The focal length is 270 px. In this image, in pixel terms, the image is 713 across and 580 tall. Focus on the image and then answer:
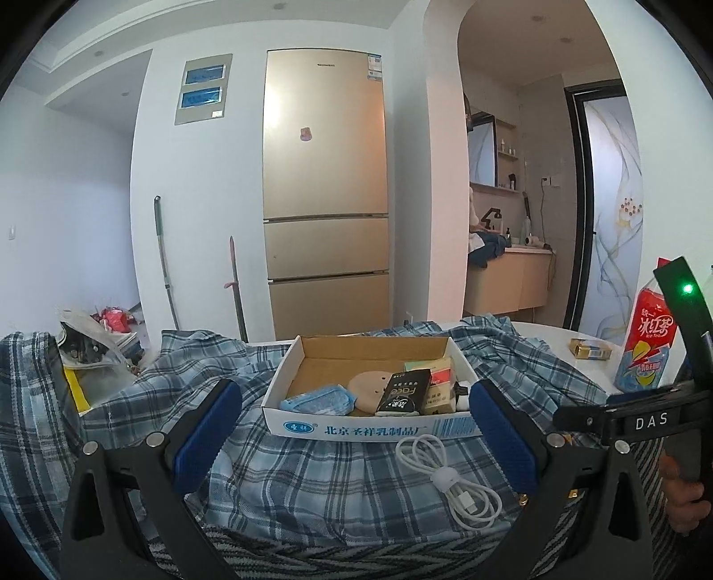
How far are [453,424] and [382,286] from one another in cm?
98.2

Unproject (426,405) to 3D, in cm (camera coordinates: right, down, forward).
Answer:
(7.3, 10.9, 26.5)

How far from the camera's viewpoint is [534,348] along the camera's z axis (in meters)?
0.35

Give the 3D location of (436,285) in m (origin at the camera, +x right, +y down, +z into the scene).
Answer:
(0.413, -0.079, 1.380)

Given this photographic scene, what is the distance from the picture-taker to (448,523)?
0.512 ft

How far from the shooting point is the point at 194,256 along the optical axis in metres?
1.41

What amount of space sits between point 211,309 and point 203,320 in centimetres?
9.4

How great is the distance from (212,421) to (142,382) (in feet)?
0.94

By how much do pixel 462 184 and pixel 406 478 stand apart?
139.3 cm

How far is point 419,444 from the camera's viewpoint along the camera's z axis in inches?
9.22

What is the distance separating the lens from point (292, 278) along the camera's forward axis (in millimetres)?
1106

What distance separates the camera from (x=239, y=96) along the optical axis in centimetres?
119.2

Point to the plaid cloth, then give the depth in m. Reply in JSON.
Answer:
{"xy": [312, 473], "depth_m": 0.217}

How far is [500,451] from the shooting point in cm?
7.5

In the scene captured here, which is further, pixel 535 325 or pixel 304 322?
pixel 304 322

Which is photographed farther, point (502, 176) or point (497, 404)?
point (502, 176)

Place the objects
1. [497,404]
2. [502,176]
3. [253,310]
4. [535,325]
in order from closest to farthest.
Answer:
1. [497,404]
2. [535,325]
3. [253,310]
4. [502,176]

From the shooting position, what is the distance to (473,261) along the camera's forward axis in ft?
4.65
